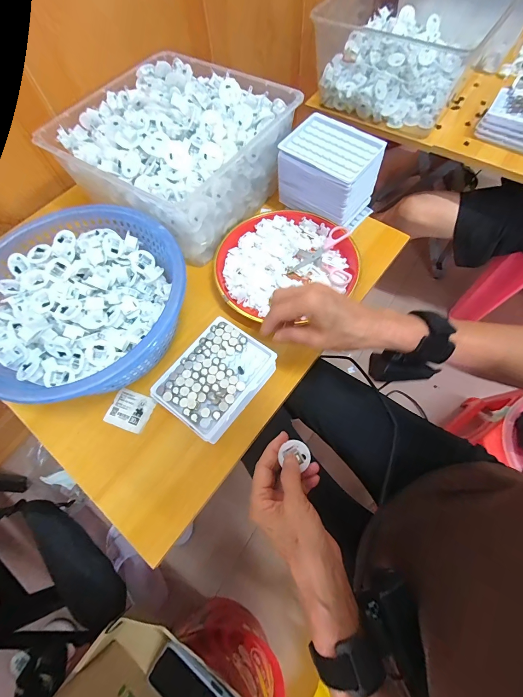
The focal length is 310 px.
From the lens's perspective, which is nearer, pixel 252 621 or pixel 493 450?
pixel 493 450

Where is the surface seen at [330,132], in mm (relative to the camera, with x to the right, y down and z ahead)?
(106, -331, 471)

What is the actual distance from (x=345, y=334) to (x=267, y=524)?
188mm

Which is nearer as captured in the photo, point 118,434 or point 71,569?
point 118,434

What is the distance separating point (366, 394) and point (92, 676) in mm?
477

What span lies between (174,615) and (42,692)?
31.9 cm

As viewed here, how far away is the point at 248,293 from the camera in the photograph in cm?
47.2

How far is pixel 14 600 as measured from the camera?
48.7 cm

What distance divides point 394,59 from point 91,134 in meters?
0.603

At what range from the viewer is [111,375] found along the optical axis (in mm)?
341

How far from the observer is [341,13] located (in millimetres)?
693

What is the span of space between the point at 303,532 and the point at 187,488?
6.83 inches

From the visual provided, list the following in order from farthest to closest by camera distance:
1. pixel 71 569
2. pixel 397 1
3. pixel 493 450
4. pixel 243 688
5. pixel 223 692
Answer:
pixel 397 1
pixel 493 450
pixel 71 569
pixel 243 688
pixel 223 692

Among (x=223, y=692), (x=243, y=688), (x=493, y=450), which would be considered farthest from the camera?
(x=493, y=450)

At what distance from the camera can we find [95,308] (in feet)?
1.363

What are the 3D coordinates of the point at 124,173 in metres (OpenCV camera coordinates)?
(-0.189, -0.242, 0.426)

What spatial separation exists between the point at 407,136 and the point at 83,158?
60.5 cm

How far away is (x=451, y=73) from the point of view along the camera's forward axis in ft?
2.058

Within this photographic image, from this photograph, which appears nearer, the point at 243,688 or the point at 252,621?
the point at 243,688

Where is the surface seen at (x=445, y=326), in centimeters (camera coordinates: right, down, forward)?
(18.1, -2.2, 30.2)

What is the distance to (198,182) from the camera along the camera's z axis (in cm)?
41.3

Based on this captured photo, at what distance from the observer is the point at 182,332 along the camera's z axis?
0.472 meters

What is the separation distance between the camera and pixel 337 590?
0.245 metres
